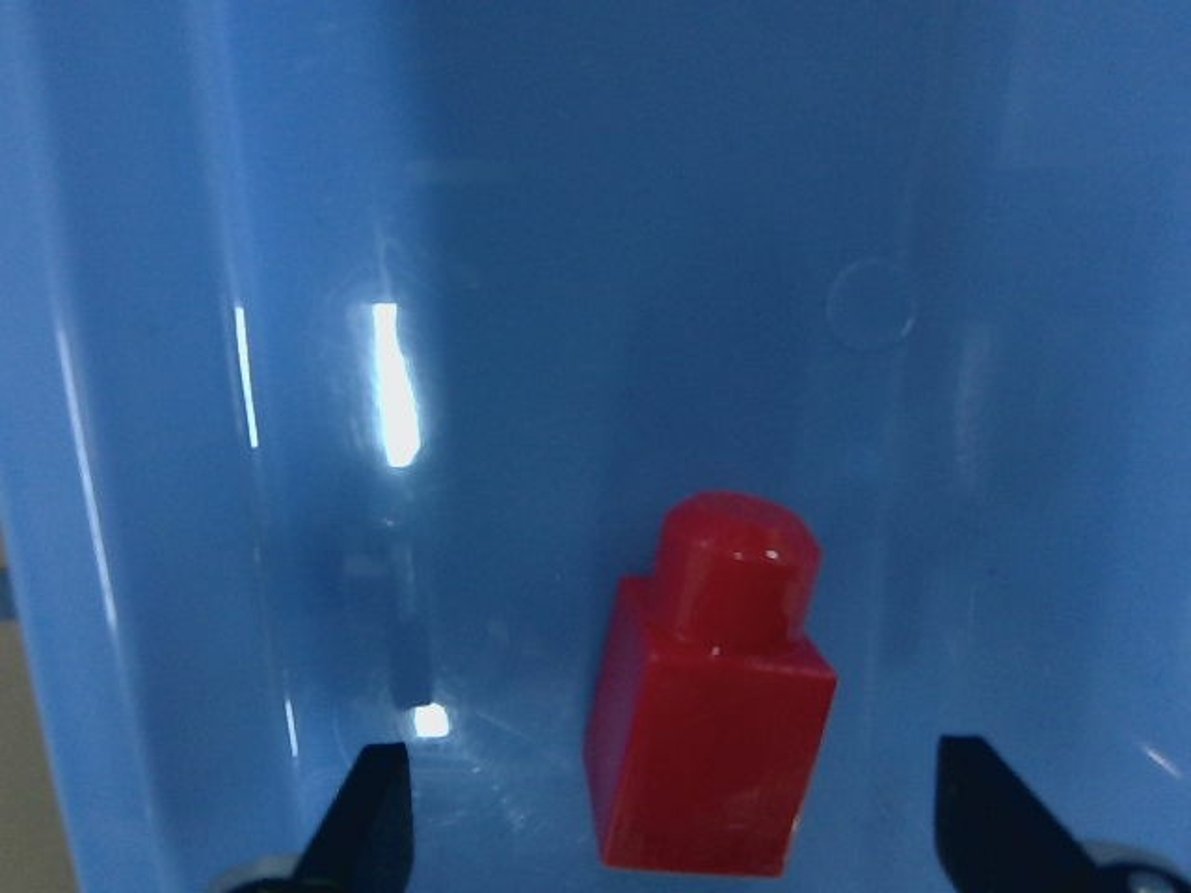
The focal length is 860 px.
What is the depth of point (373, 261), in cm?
13.6
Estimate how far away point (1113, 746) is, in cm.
18.1
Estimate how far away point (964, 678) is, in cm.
17.2
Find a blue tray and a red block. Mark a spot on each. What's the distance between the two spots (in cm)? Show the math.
Blue tray: at (561, 224), depth ~ 13.9 cm
Red block: at (708, 707), depth ~ 13.4 cm
Difference across the image ~ 8.0 cm
Depth difference = 13.9 - 13.4 = 0.5 cm
Distance = sqrt(difference across the image**2 + depth difference**2) = sqrt(8.0**2 + 0.5**2) = 8.0 cm
